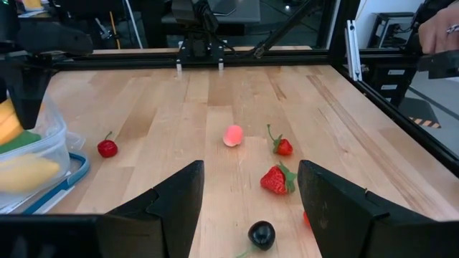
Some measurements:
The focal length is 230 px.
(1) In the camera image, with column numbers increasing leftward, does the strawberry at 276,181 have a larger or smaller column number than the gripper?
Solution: smaller
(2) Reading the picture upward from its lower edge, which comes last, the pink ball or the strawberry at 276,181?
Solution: the pink ball
